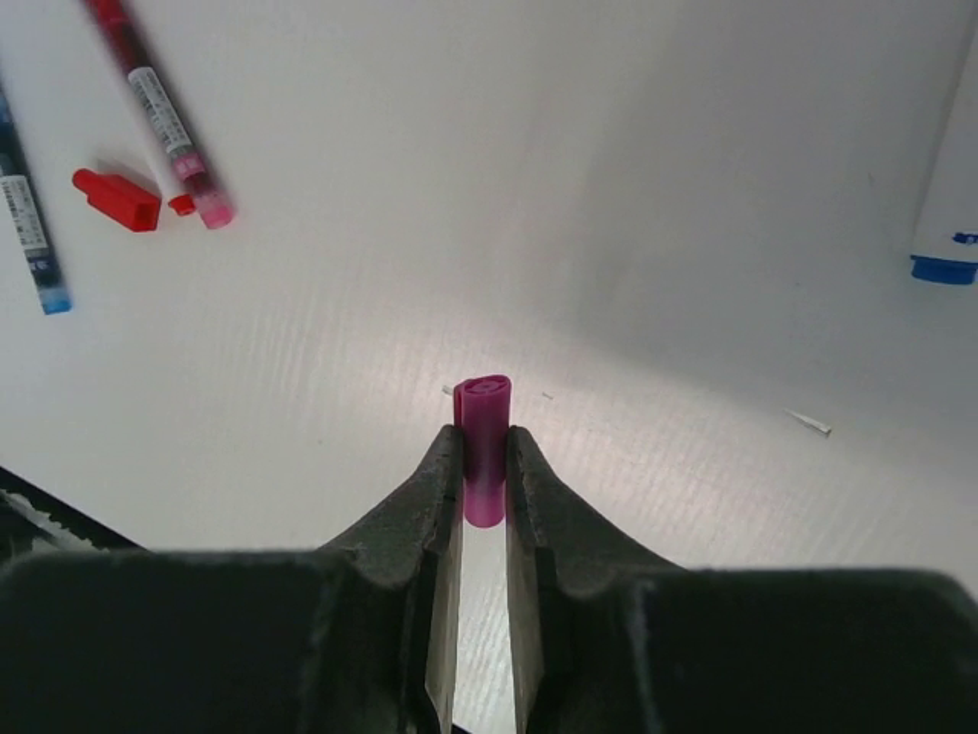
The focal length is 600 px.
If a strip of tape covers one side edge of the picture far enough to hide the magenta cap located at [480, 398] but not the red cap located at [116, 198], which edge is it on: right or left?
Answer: Right.
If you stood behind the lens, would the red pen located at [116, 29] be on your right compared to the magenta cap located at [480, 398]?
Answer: No.
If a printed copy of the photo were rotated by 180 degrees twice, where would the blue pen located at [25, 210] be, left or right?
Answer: Left.
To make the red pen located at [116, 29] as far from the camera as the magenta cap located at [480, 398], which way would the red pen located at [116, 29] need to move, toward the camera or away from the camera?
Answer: Toward the camera.
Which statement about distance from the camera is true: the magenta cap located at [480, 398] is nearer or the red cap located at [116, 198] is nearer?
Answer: The magenta cap is nearer.
